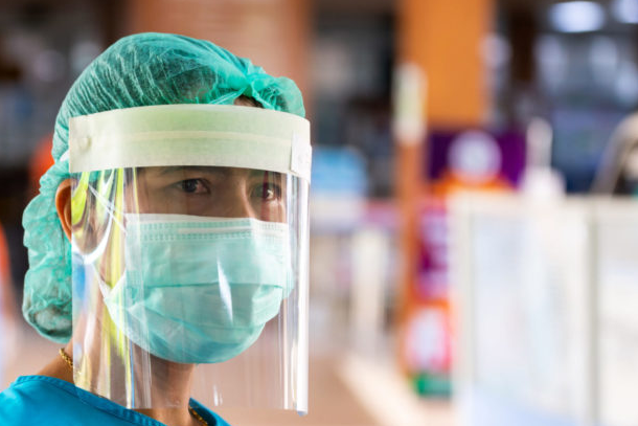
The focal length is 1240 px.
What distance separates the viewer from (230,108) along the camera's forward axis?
4.21 feet

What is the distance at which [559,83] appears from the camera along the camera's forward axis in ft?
63.1

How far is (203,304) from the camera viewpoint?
1255 mm

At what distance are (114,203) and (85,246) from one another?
0.06m

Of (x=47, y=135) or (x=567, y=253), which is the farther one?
(x=47, y=135)

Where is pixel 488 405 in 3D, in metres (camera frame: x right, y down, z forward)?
(0.55, 0.62, 4.03)

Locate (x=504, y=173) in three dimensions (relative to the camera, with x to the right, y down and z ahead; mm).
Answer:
(1176, -250, 8032)

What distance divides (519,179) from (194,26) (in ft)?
9.96

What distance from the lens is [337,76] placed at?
1897cm

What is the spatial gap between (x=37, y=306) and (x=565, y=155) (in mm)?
17755

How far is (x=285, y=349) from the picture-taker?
1440 millimetres

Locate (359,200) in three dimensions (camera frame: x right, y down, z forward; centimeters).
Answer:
(50, -15, 1562)

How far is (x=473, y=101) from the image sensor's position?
8805 mm

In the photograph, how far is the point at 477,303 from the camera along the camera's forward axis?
4133 mm

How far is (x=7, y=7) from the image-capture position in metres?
15.4

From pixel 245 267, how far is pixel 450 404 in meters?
7.26

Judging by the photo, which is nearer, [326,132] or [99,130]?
[99,130]

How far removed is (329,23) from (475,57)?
10202 millimetres

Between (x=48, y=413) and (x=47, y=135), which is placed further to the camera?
(x=47, y=135)

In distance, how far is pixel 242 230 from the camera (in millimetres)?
1274

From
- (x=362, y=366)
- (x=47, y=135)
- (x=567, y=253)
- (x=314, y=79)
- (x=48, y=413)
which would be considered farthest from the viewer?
(x=314, y=79)

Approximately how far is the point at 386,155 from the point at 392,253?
183 inches

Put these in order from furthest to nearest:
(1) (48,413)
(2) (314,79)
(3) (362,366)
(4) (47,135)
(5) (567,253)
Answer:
(2) (314,79)
(4) (47,135)
(3) (362,366)
(5) (567,253)
(1) (48,413)
